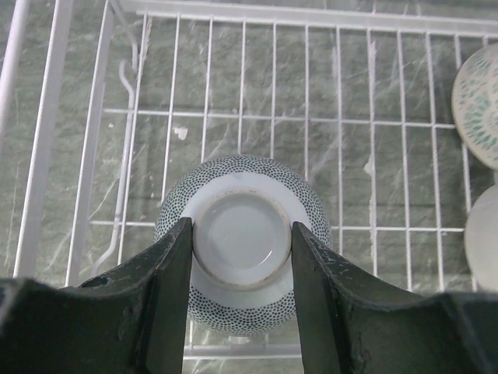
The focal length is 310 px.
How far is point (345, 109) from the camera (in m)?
0.291
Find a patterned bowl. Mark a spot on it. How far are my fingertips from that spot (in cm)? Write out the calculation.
Where the fingertips would meet: at (250, 227), depth ≈ 14.9 cm
Patterned bowl: at (243, 202), depth ≈ 14.9 cm
Ahead = object depth − fingertip depth = 14.9 − 14.9 = 0.0 cm
Right of the fingertips ≈ -0.4 cm
Down from the fingertips ≈ -1.2 cm
Straight-line distance = √(ahead² + right² + down²) = √(0.0² + (-0.4)² + (-1.2)²) = 1.3 cm
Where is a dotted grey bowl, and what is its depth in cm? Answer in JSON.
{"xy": [232, 321], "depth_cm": 14.8}
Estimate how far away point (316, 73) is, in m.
0.295
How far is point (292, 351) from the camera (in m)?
0.255
